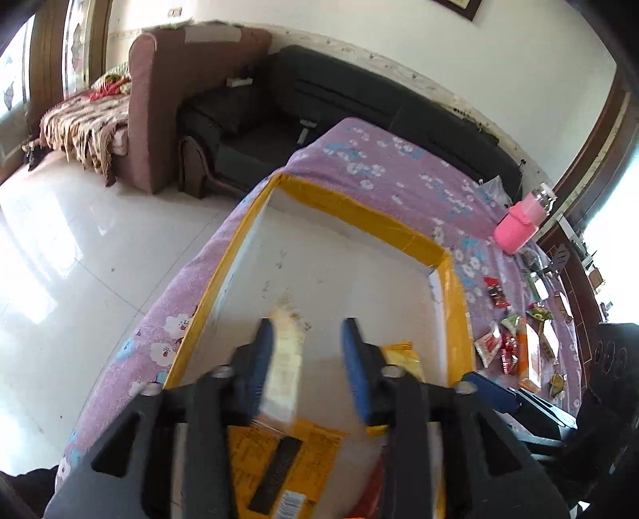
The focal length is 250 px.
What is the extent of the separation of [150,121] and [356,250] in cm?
112.5

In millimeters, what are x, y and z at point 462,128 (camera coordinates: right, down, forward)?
(945, -811, 1119)

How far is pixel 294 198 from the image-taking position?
0.245 metres

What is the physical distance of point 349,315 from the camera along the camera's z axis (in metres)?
0.211

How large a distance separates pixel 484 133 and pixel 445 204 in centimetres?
137.0

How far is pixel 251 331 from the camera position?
0.172 m

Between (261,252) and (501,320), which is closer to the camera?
(261,252)

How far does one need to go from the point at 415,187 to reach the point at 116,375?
1.685 feet

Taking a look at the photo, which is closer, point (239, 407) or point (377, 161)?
point (239, 407)

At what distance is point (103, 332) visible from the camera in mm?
700

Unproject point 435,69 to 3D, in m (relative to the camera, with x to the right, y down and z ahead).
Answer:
(0.810, -1.221, 1.044)

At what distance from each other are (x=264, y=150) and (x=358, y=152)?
730mm

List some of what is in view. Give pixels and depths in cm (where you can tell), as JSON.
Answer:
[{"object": "brown armchair", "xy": [176, 100], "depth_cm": 85.3}, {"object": "black sofa", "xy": [360, 108], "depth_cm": 120.0}, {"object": "yellow packet", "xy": [280, 459], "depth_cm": 11.1}, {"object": "pink bottle", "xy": [519, 228]}, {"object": "pale clear-wrapped biscuit pack", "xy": [284, 367]}]

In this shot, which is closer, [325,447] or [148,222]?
[325,447]

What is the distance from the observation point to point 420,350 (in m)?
0.214

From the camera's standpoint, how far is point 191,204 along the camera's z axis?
1.196 m

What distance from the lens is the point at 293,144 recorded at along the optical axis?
3.718 ft

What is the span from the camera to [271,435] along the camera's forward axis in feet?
0.389
